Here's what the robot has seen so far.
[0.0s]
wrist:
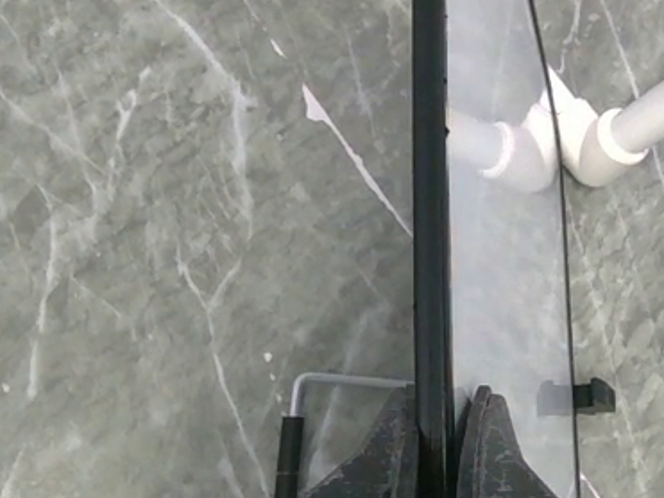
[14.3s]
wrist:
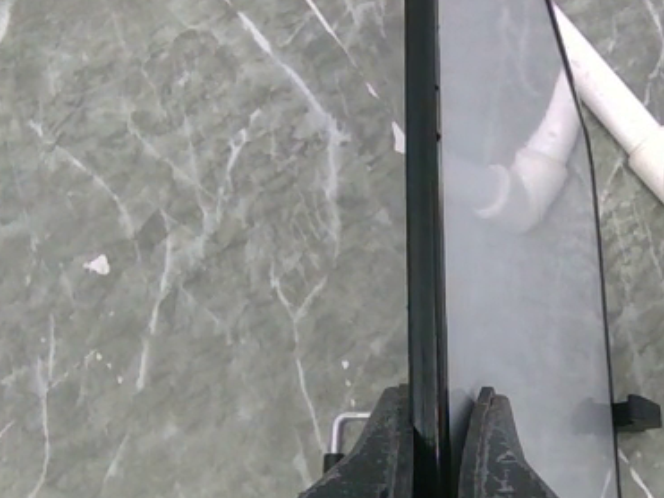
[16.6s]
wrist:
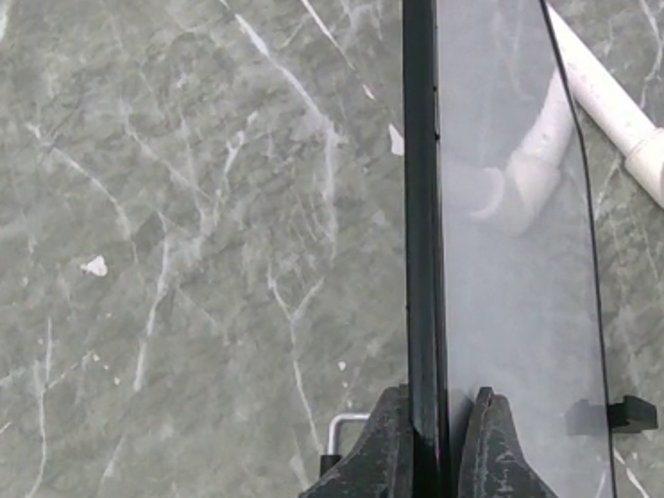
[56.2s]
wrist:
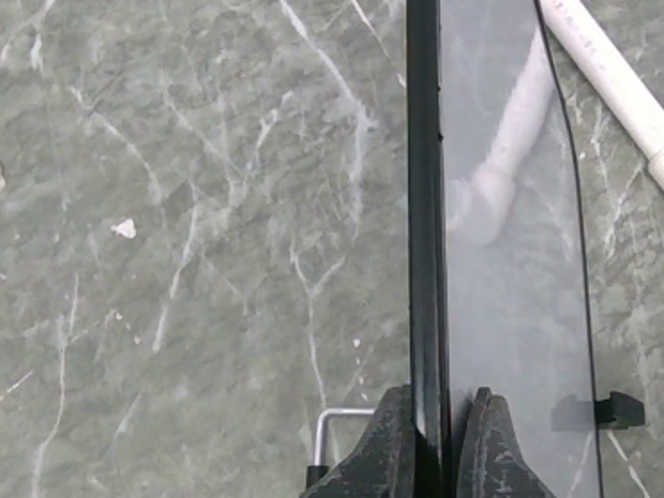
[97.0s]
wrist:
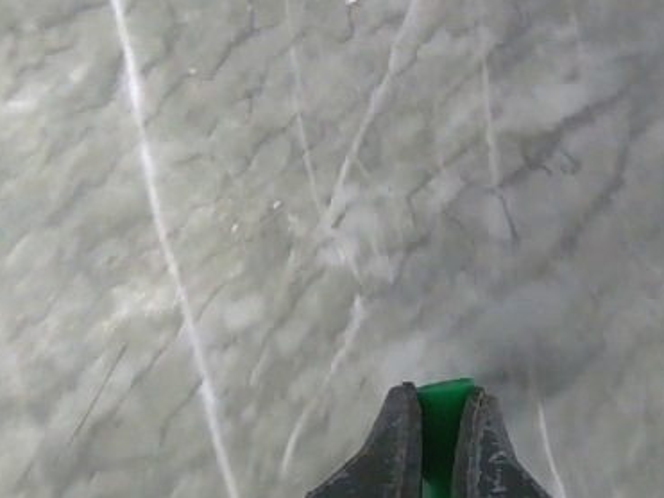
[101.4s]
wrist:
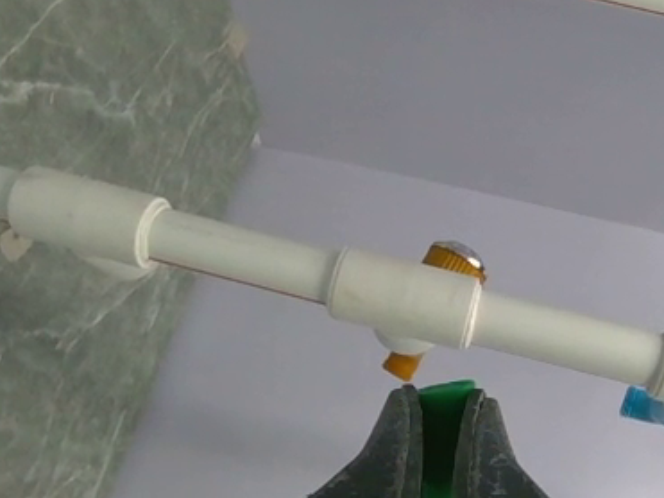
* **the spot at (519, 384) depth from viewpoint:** 858 mm
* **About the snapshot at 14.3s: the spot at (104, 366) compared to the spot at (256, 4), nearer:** the spot at (104, 366)
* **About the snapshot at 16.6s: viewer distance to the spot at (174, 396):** 406 mm
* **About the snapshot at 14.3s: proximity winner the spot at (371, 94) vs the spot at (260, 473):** the spot at (260, 473)
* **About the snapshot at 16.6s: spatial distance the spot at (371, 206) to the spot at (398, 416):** 330 mm
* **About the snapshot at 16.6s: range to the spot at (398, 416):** 121 mm
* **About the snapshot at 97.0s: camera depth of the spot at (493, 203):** 175 mm
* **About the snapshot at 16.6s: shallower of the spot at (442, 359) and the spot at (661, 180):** the spot at (442, 359)
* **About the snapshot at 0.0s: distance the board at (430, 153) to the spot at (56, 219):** 289 mm
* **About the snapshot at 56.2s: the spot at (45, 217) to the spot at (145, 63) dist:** 106 mm
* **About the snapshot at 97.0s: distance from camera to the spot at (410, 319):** 180 mm
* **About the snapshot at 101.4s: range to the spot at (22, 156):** 577 mm
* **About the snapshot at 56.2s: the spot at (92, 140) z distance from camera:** 462 mm
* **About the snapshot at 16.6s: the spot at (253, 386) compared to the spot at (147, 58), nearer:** the spot at (253, 386)
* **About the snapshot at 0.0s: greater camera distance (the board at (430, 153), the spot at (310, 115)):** the spot at (310, 115)
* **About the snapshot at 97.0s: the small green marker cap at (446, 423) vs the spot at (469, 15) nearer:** the small green marker cap at (446, 423)
